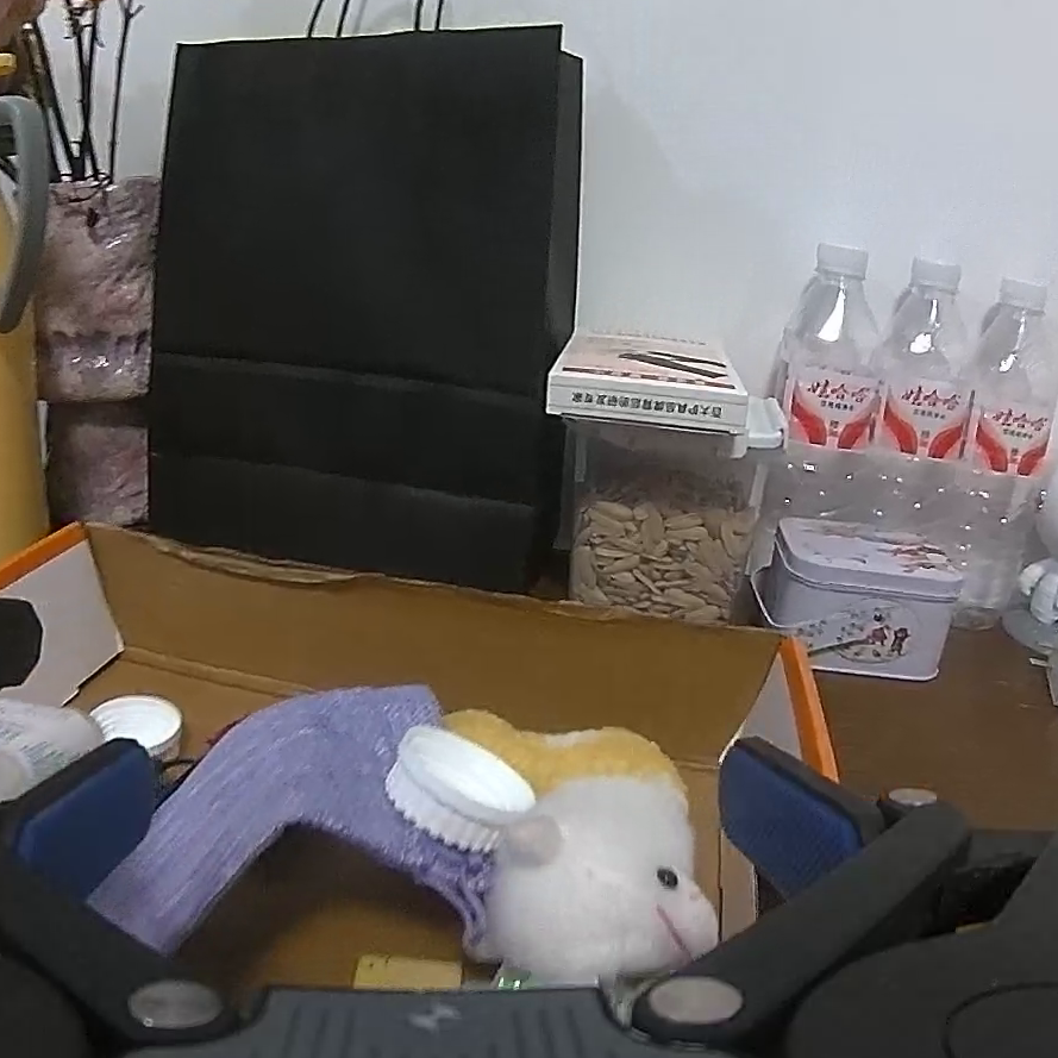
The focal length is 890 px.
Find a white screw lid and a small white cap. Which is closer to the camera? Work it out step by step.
White screw lid: at (847, 261), depth ≈ 47.4 cm
Small white cap: at (451, 787), depth ≈ 22.4 cm
Comparison: 22.4 < 47.4
Answer: small white cap
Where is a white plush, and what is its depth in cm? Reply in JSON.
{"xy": [583, 906], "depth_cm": 20.0}
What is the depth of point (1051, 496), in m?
0.46
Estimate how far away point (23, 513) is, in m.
0.48
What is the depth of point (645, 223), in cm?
53.3
